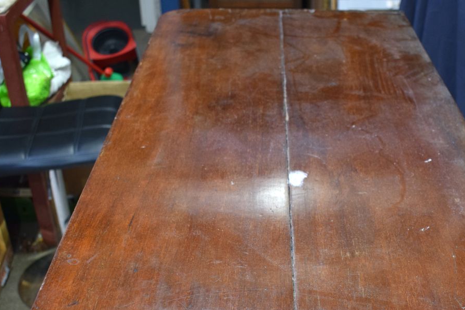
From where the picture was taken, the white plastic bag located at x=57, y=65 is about twelve feet away.
